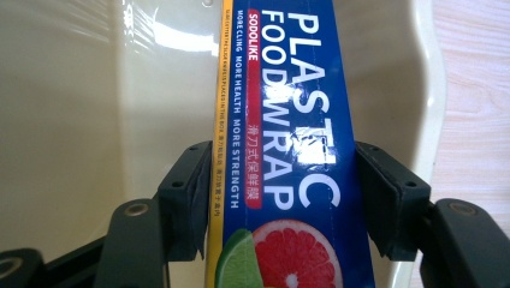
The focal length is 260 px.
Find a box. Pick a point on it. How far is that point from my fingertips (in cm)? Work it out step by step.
Where the fingertips would meet: pixel (278, 159), depth ≈ 11.2 cm
Box: pixel (289, 240), depth ≈ 7.9 cm
Ahead = object depth - fingertip depth = 7.9 - 11.2 = -3.3 cm
Right of the fingertips ≈ 0.0 cm
Down from the fingertips ≈ 2.3 cm
Straight-line distance = sqrt(ahead^2 + right^2 + down^2) = sqrt((-3.3)^2 + 0.0^2 + 2.3^2) = 4.0 cm
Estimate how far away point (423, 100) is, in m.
0.09
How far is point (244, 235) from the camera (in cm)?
7.7
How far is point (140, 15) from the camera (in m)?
0.20
